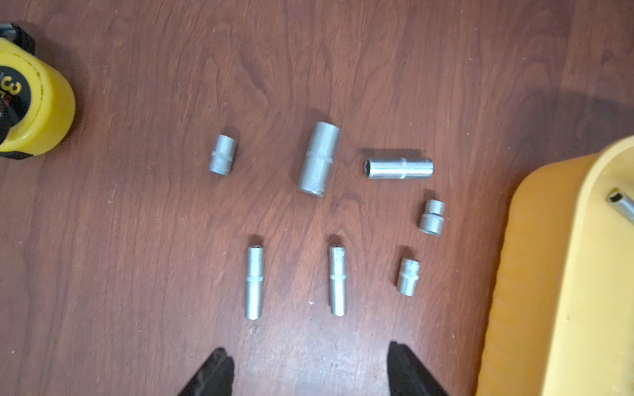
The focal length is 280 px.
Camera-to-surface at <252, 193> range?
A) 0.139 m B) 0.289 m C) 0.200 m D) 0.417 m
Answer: C)
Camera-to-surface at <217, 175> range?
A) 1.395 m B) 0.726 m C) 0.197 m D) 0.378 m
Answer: C)
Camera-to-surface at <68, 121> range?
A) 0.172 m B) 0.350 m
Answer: A)
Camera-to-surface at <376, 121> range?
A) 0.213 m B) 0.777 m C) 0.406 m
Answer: A)
